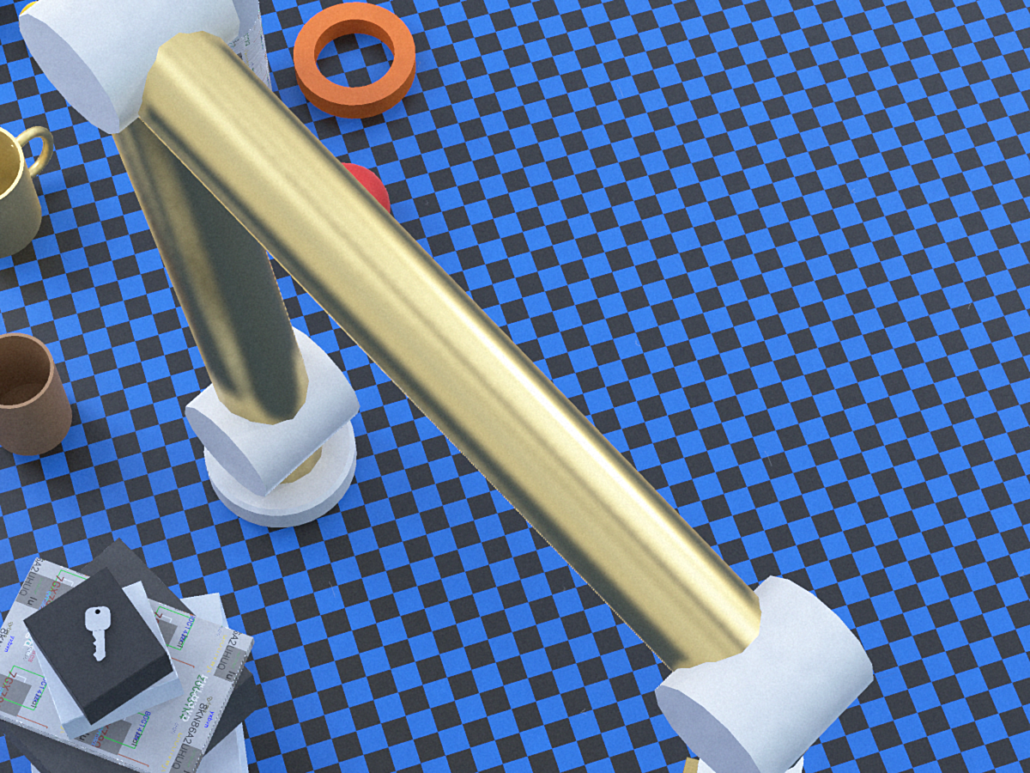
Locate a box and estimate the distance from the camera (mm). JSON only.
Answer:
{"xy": [76, 648], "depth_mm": 1799}

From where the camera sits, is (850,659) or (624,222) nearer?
(850,659)

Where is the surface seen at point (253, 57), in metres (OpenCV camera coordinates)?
(-0.235, -0.295, 2.207)

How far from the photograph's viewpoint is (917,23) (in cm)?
235.5

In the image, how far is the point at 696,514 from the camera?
84.08 inches

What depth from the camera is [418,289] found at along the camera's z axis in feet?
5.28

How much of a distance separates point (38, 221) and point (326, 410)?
0.39m

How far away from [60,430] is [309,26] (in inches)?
18.27

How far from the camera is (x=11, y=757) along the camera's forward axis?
2.04 meters

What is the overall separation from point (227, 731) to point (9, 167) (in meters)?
0.61

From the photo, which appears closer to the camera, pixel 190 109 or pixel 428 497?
pixel 190 109

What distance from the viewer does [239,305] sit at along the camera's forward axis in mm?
1866

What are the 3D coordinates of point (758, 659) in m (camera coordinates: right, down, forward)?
(0.159, 0.178, 1.599)

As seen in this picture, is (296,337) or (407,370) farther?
(296,337)

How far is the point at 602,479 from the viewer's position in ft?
5.28

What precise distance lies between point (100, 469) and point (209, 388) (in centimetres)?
17.2

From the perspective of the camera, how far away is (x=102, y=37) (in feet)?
5.20

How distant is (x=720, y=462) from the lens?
2.16 m
